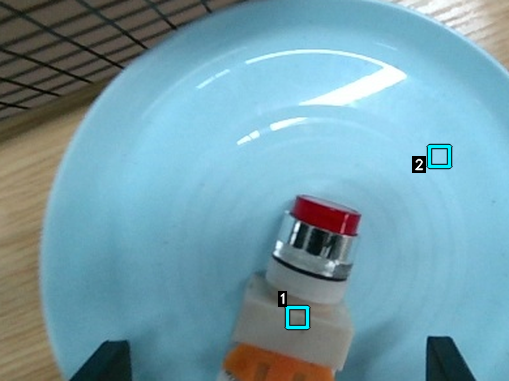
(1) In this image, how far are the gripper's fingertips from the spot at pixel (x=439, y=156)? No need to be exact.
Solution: 9 centimetres
